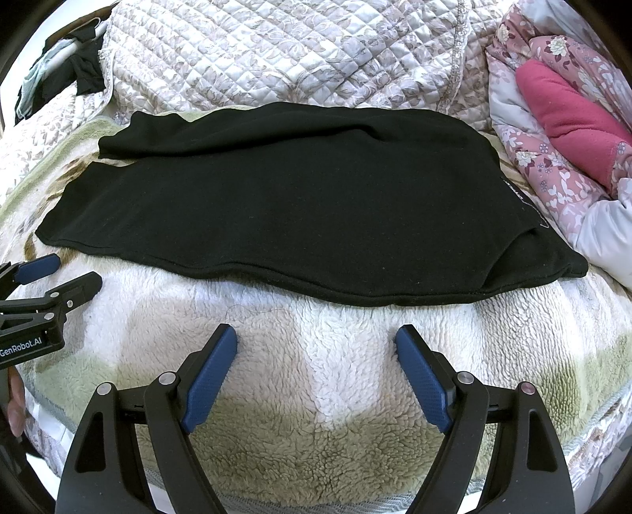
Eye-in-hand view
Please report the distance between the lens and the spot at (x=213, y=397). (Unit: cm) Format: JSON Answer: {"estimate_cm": 7.5}
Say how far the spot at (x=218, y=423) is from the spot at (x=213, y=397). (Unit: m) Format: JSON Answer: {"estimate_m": 0.022}
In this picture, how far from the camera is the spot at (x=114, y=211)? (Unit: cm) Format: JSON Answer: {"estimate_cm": 16.8}
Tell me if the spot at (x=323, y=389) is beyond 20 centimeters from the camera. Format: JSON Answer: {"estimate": false}
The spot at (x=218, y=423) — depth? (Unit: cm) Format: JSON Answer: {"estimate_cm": 8.4}
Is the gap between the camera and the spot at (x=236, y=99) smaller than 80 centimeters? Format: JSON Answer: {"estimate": true}
